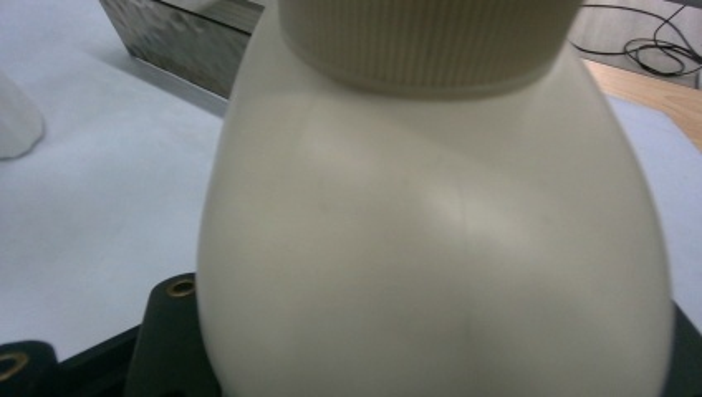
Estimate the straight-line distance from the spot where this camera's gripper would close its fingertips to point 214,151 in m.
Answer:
0.21

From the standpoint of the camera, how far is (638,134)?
29.5cm

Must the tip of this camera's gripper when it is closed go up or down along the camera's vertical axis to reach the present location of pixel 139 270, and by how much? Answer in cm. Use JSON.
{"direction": "down", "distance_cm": 3.9}

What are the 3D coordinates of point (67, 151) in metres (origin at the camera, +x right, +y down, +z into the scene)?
(-0.223, -0.037, 0.282)

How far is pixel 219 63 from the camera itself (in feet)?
0.92

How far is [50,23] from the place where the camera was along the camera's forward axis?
1.286 feet

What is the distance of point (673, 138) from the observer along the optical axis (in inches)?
11.56

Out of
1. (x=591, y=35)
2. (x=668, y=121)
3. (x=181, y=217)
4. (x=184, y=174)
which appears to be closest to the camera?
(x=181, y=217)

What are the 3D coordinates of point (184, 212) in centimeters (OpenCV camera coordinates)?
(-11.5, 1.0, 24.8)

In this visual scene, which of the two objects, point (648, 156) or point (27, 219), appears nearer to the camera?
point (27, 219)

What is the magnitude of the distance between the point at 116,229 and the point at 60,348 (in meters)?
0.08

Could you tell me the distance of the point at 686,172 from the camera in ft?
0.89

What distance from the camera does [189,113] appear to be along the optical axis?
1.009 ft

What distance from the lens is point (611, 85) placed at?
0.35m

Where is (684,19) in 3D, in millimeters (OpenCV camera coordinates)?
(1486, -797, 1599)

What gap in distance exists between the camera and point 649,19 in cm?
162.4

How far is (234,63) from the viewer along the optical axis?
0.27m

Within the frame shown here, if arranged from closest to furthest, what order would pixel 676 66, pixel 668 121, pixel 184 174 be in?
pixel 184 174
pixel 668 121
pixel 676 66

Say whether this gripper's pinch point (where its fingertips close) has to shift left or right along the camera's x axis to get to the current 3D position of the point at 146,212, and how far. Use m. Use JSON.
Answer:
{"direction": "left", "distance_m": 0.150}

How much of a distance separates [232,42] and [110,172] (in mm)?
135

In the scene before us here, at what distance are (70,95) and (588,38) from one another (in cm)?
186.7

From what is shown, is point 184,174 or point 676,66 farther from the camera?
point 676,66

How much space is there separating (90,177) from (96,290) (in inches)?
3.80

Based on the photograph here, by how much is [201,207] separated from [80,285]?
8.3cm

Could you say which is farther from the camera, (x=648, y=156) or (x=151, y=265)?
(x=648, y=156)

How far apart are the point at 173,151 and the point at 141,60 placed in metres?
0.14

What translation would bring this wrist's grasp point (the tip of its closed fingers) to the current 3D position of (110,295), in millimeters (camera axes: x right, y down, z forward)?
(-153, 52, 102)
